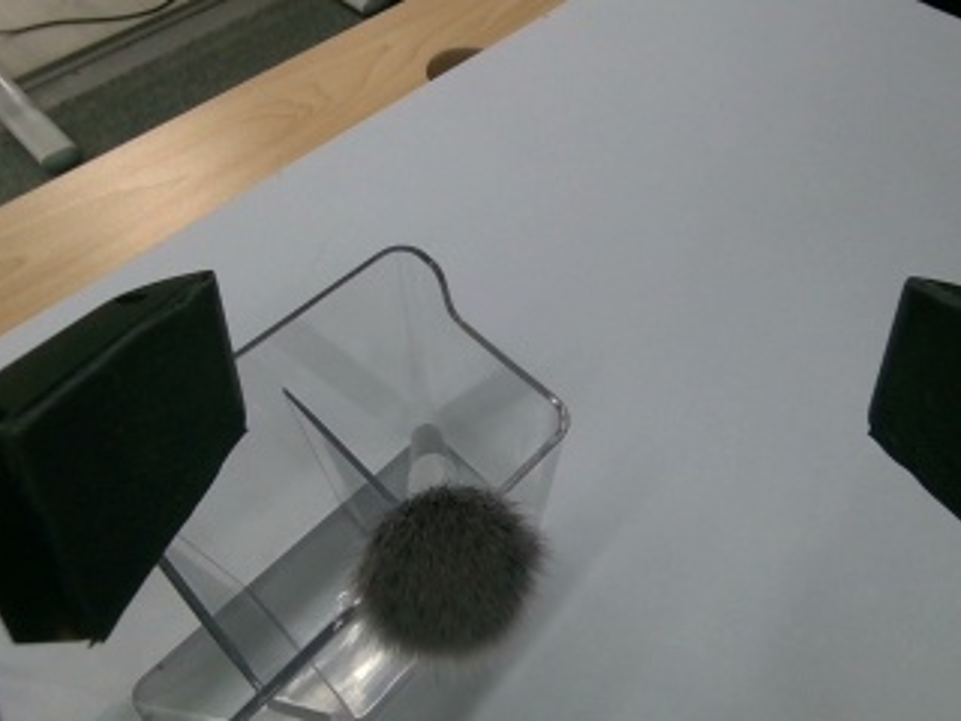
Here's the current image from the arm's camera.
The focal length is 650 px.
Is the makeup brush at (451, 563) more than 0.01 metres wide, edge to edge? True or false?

True

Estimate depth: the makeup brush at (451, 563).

Approx. 3.6 inches

